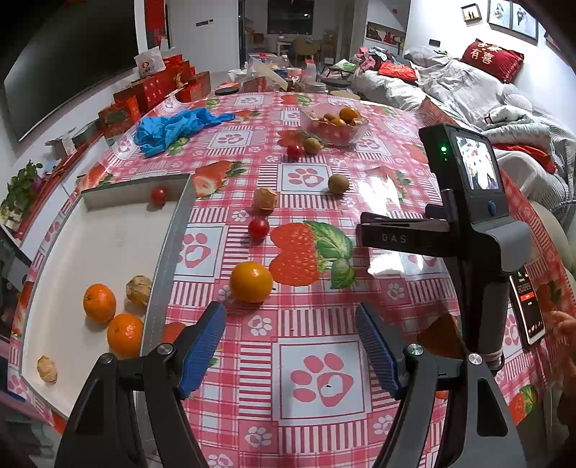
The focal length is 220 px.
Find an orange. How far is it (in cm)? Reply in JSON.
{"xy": [251, 282], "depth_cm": 16.6}
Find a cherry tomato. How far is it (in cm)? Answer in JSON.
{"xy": [157, 194], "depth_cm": 23.6}
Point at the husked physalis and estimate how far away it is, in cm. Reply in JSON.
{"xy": [139, 290], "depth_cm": 15.7}
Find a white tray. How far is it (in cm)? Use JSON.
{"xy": [173, 244], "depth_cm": 19.5}
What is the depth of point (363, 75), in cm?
177.1
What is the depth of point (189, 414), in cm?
12.4
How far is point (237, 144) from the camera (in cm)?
34.4
